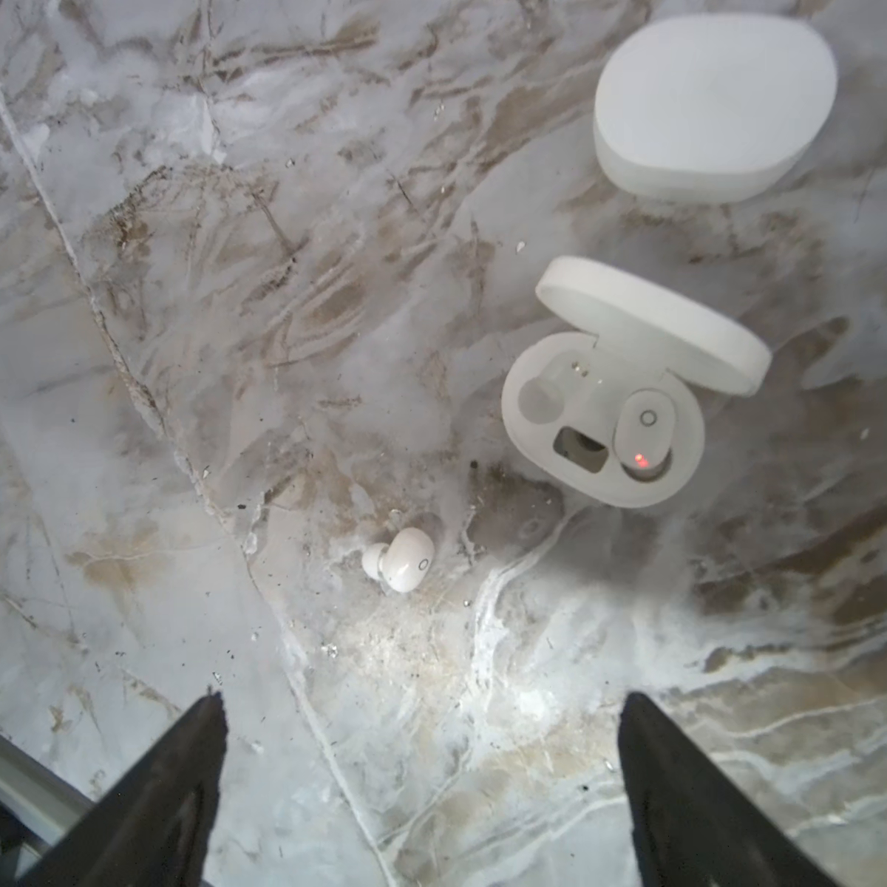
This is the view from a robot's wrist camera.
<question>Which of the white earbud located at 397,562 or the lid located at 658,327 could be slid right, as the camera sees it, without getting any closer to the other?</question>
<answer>the lid</answer>
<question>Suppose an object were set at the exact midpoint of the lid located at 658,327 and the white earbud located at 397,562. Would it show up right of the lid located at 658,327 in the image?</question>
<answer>no</answer>
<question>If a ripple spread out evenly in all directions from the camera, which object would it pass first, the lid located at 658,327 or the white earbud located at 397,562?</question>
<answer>the lid</answer>
